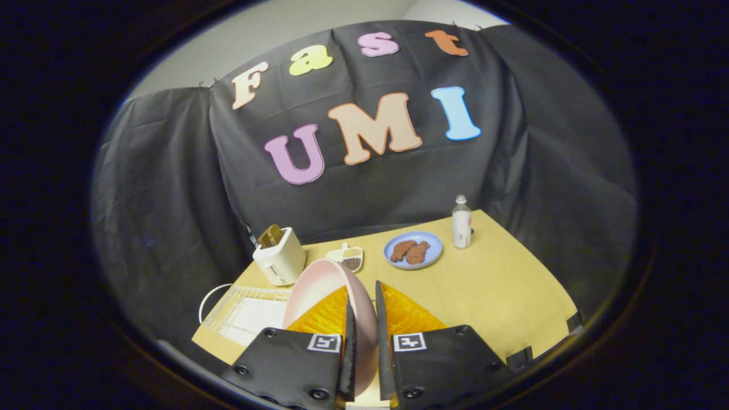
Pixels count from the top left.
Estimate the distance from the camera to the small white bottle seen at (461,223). The camera is 51.1 cm from the small white bottle seen at (461,223).
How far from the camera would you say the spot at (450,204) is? Around 79.8 cm.
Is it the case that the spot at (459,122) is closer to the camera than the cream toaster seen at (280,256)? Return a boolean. False
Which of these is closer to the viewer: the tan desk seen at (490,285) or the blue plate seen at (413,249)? It's the tan desk.
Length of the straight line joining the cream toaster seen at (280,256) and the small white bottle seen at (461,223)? 57.7 cm
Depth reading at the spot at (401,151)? It's roughly 76.9 cm from the lens.
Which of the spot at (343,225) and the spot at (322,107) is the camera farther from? The spot at (343,225) is further.
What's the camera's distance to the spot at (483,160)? Estimated at 68.0 cm.
